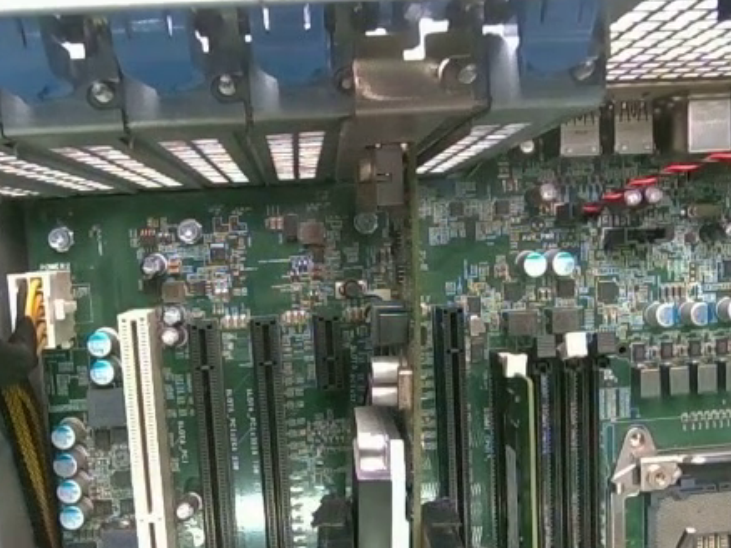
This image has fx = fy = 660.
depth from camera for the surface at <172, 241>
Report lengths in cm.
approximately 21.9 centimeters
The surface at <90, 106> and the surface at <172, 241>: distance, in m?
approximately 0.112 meters
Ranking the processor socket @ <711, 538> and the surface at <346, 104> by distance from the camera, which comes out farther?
the processor socket @ <711, 538>
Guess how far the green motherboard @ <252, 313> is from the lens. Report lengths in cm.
approximately 22.2 centimeters
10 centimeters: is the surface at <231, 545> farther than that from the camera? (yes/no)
yes
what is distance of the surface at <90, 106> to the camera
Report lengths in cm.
approximately 11.0 centimeters
